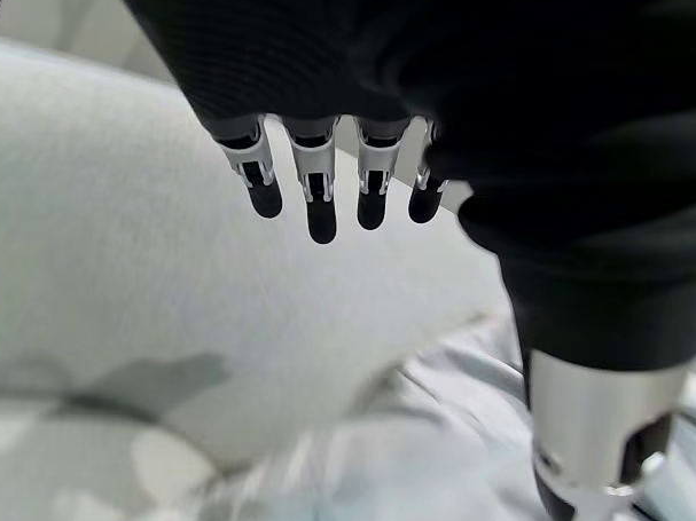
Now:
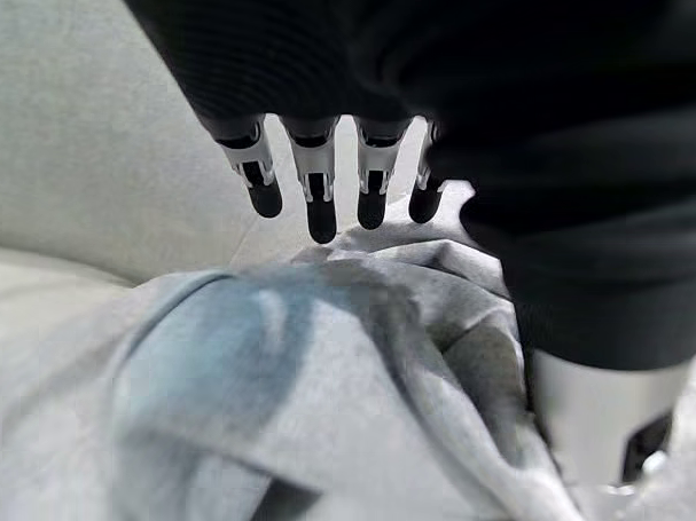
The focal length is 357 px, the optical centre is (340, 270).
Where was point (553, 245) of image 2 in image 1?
on the gripper
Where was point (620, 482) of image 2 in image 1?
on the gripper
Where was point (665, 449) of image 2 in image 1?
on the gripper
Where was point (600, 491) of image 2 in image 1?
moved
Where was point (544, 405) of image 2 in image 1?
on the gripper
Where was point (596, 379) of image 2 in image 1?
on the gripper
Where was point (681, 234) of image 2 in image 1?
on the gripper
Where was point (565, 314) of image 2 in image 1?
on the gripper
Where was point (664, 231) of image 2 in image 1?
on the gripper
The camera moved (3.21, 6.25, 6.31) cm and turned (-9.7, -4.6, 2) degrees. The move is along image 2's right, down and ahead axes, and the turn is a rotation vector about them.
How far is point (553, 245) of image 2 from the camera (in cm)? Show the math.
Same point in image 1: it moves with the camera, so can't triangulate
Estimated depth ≈ 5.5 cm
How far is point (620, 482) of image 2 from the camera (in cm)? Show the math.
Same point in image 1: it moves with the camera, so can't triangulate
Estimated depth ≈ 8.0 cm
